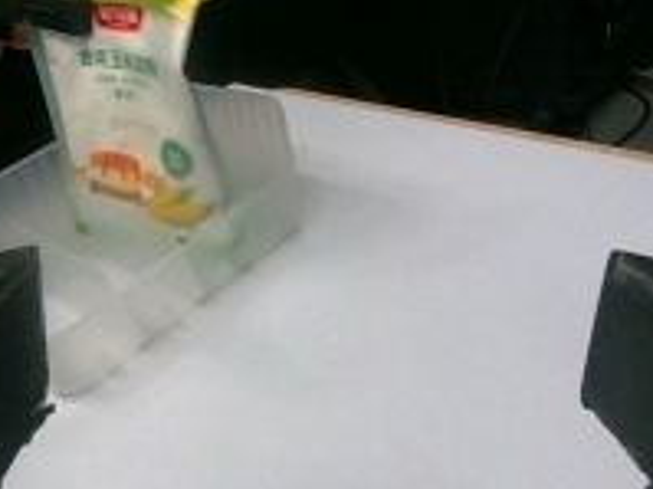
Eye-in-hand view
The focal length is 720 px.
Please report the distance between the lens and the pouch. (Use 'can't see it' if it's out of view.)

17 inches

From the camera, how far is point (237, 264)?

19 inches

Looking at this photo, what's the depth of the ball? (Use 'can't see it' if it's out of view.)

can't see it

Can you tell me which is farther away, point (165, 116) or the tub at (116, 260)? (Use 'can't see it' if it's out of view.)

the tub at (116, 260)

